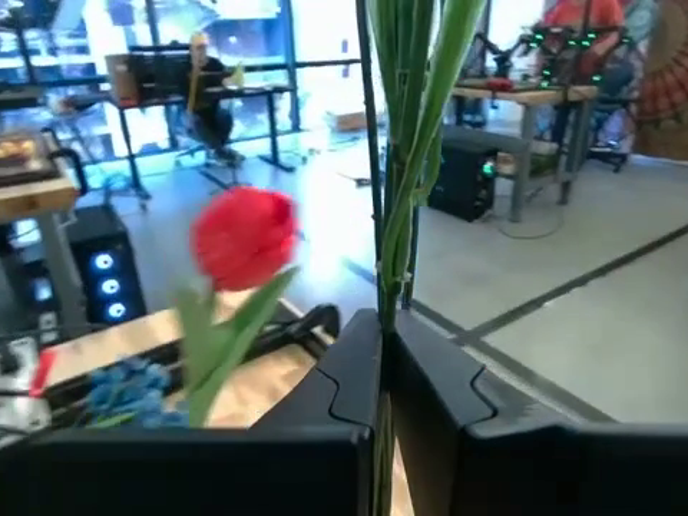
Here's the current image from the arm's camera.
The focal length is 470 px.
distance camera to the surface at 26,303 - 7.1 feet
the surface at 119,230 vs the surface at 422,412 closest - the surface at 422,412
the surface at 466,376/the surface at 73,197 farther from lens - the surface at 73,197
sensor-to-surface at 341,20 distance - 16.6 feet
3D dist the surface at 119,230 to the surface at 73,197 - 2.1 feet
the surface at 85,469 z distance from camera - 0.1 feet
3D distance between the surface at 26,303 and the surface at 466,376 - 8.5 feet
